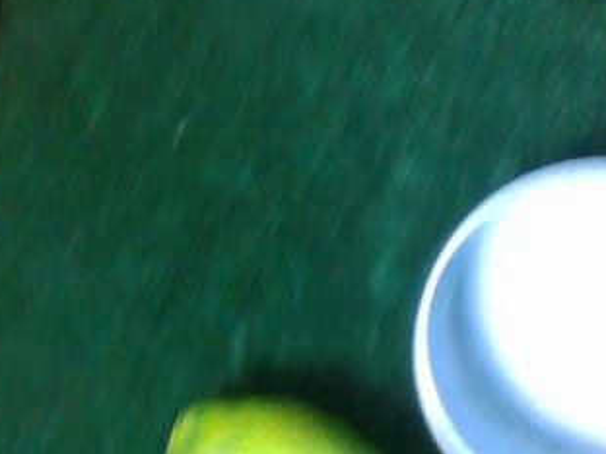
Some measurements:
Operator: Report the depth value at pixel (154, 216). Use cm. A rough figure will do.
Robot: Roughly 42 cm.
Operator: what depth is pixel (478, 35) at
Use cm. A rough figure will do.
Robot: 42 cm, roughly.
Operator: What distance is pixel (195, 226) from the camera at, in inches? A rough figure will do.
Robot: Roughly 17 in from the viewpoint.
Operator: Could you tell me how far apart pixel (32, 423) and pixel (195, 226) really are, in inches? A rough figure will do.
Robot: Estimated: 4 in.
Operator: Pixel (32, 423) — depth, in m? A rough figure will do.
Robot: 0.43 m.
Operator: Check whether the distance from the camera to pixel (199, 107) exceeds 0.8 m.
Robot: no
